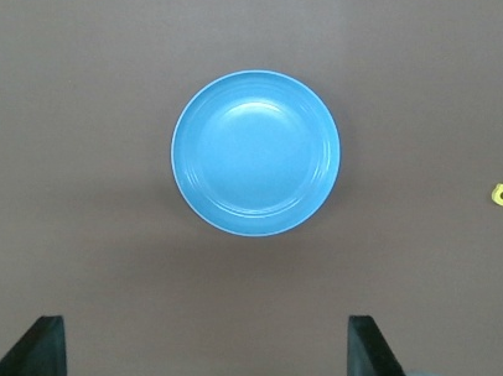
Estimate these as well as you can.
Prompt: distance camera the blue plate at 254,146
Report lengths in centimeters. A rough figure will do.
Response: 58

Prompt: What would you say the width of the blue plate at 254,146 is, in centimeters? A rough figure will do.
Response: 19

